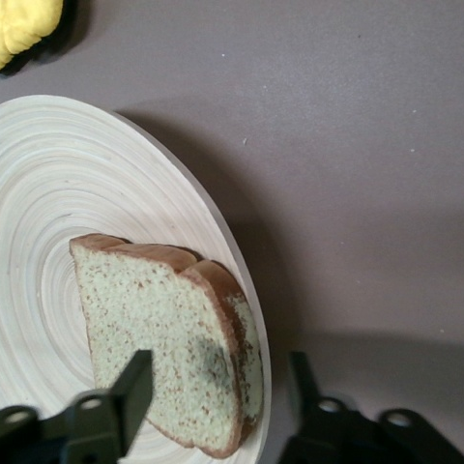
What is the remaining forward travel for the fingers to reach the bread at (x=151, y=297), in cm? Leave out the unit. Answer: 3.6
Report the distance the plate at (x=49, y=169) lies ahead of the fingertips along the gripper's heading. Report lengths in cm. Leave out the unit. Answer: 9.3
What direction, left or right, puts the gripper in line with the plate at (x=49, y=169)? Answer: left
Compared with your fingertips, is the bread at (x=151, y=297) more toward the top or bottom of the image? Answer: top
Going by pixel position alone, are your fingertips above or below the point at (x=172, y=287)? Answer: below
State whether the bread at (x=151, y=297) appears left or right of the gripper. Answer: left
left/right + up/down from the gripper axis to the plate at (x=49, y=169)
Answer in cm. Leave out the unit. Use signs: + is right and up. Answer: (-11.8, 9.2)
